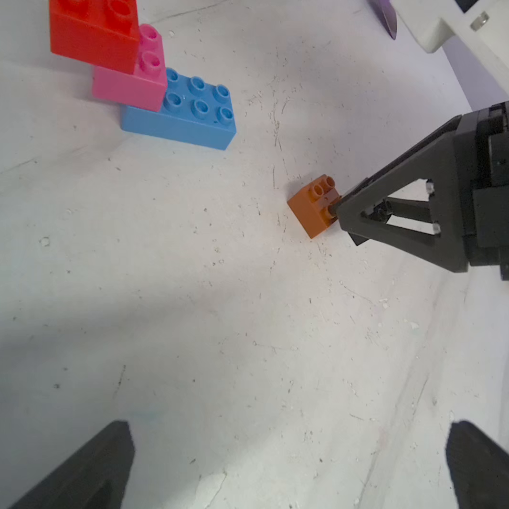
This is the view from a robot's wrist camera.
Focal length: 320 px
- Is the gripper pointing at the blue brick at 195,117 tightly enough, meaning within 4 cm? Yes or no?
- No.
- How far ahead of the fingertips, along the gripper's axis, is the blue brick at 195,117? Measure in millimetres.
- Approximately 142 mm.
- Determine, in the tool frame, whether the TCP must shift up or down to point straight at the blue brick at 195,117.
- Up.
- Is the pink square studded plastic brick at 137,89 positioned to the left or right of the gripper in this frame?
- Left.
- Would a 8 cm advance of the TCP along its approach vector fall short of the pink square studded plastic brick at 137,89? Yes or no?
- Yes.
